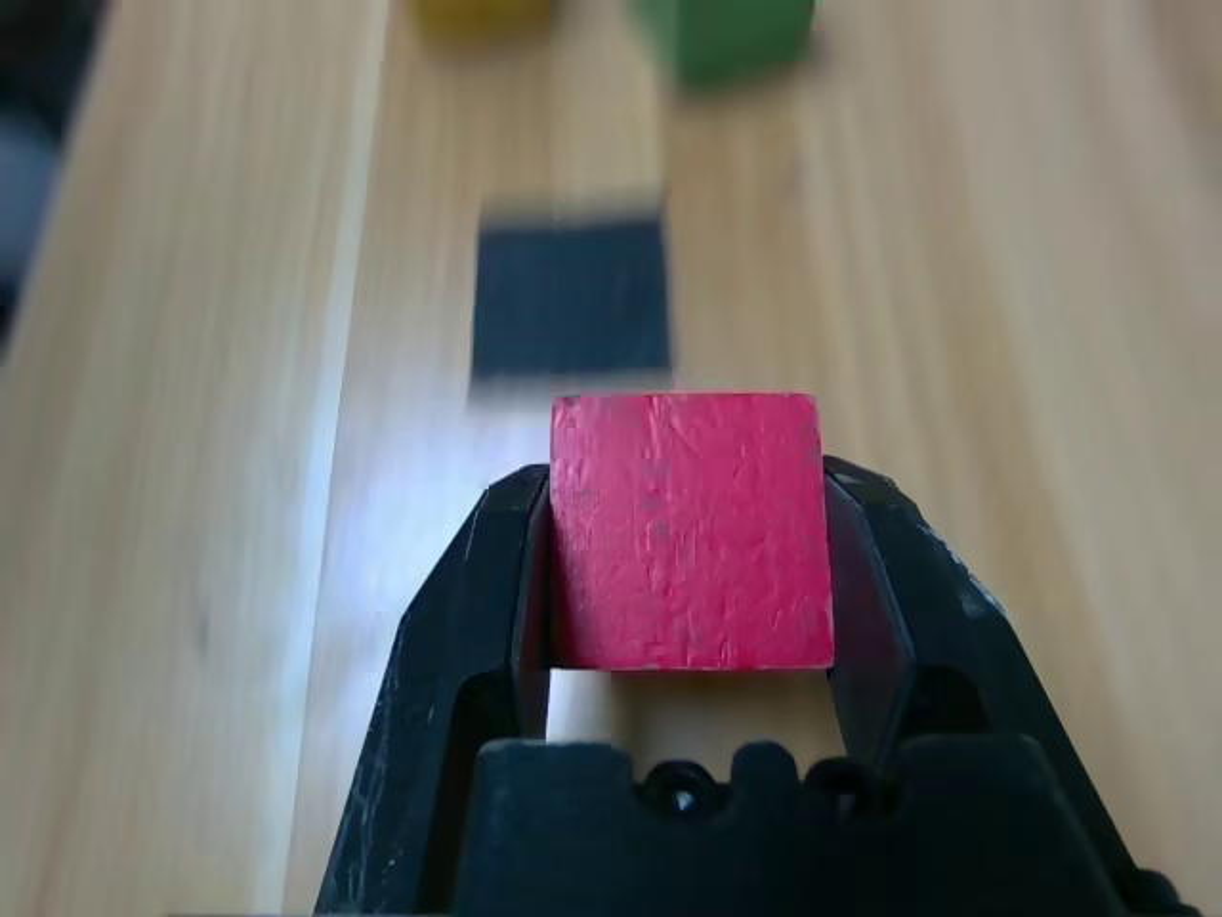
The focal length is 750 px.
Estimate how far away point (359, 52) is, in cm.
22.9
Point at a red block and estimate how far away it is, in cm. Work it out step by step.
Pixel: (686, 532)
Edges: (692, 392), (692, 669)
Apparent size = 669 - 392 = 277 px
Actual size ≈ 4.1 cm
Distance from the camera = focal length * actual size / apparent size = 750 * 4.1 / 277 = 11.1 cm
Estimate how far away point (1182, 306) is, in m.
0.18
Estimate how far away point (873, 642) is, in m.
0.09
